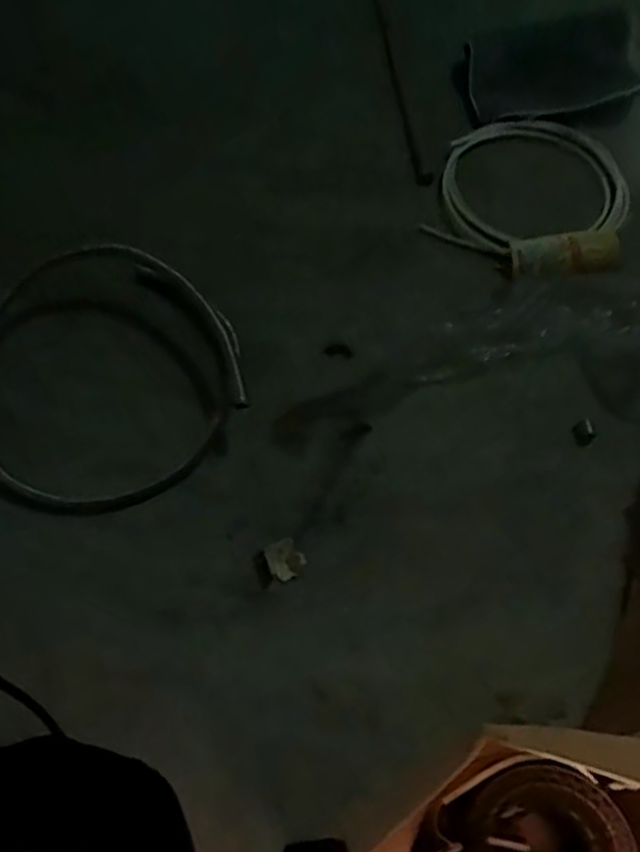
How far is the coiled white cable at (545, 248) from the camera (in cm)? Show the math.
Edges: (419, 227), (622, 227)
True size ≈ 28.0 cm
Size in pixels = 622 - 419 = 203 px
Focal length ≈ 680 px
Distance from the camera = focal length * true size / size in pixels = 680 * 28.0 / 203 = 93.8 cm
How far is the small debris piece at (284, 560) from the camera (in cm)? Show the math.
Edges: (277, 541), (293, 579)
True size ≈ 4.1 cm
Size in pixels = sqrt((293 - 277)^2 + (579 - 541)^2) = 41 px
Distance from the camera = focal length * true size / size in pixels = 680 * 4.1 / 41 = 68.0 cm
